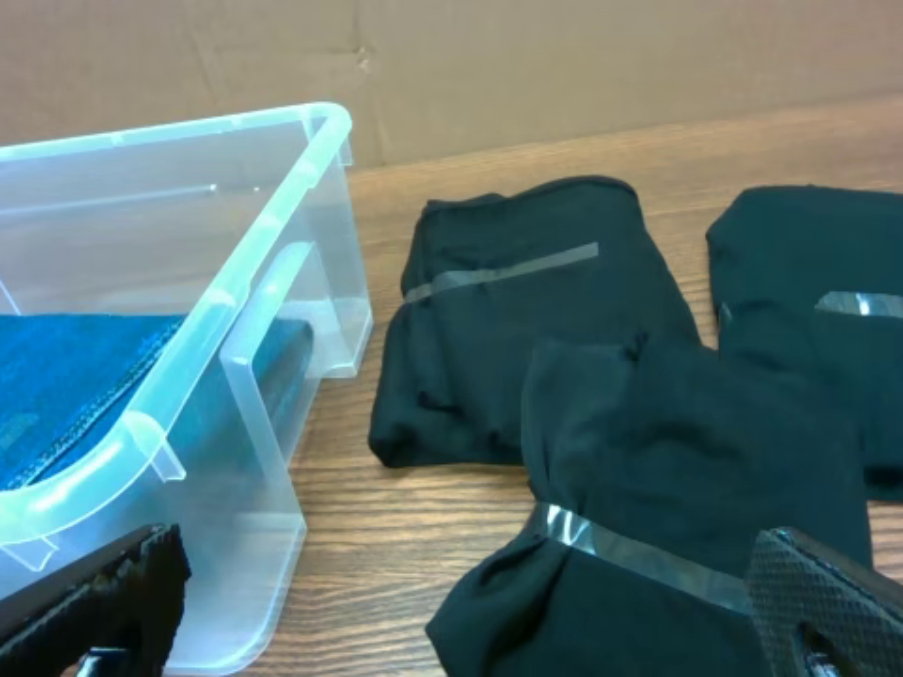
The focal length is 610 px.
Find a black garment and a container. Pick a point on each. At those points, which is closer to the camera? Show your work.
Black garment: pixel (465, 331), depth: about 32.6 cm
Container: pixel (181, 217), depth: about 39.9 cm
Compare the depths: 32.6 < 39.9
Answer: black garment
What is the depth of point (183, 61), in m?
0.560
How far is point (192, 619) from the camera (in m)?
0.218
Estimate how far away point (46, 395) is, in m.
0.283
